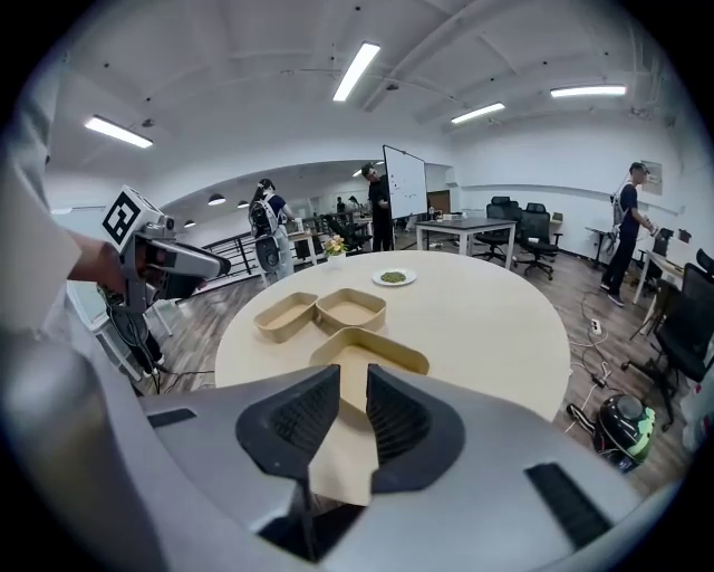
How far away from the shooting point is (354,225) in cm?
377.9

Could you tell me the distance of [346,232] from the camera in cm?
322.1

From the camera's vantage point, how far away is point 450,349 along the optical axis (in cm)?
27.5

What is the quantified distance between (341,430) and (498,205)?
12.368ft

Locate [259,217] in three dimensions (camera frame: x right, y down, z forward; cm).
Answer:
(-118.2, -78.5, 177.9)

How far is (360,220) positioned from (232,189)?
3374 millimetres

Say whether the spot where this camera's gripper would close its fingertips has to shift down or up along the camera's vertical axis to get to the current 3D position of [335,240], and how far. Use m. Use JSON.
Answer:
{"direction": "up", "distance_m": 0.252}

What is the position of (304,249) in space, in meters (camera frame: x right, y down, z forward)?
(-1.224, -0.748, 3.690)

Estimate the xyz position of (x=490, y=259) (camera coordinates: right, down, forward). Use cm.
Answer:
(232.2, -39.9, 248.2)

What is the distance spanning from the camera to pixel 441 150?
164.41 inches

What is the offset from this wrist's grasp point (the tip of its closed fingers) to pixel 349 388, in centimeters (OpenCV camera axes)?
(-0.6, 11.3, 13.2)

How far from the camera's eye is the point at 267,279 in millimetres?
2849

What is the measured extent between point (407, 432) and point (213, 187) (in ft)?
15.353

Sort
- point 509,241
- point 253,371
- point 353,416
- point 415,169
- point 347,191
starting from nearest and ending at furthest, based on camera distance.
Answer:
point 353,416 → point 253,371 → point 509,241 → point 415,169 → point 347,191

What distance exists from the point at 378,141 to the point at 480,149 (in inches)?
115.97

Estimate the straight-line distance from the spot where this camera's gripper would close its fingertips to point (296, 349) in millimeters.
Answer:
277

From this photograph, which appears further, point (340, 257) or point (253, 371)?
point (340, 257)

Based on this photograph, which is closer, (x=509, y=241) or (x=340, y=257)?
(x=340, y=257)

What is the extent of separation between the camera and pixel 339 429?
0.180 metres

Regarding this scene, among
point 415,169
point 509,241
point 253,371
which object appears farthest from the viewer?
point 415,169

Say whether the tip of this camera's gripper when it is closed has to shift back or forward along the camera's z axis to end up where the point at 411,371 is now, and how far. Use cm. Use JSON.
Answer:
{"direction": "forward", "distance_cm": 13.7}

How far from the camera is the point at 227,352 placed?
1.102ft

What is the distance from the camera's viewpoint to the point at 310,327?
1.311ft

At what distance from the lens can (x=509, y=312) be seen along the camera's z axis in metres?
0.322

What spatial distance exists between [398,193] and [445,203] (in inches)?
167.06

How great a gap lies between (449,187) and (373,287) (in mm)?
6309

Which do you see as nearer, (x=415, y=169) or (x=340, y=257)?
(x=340, y=257)
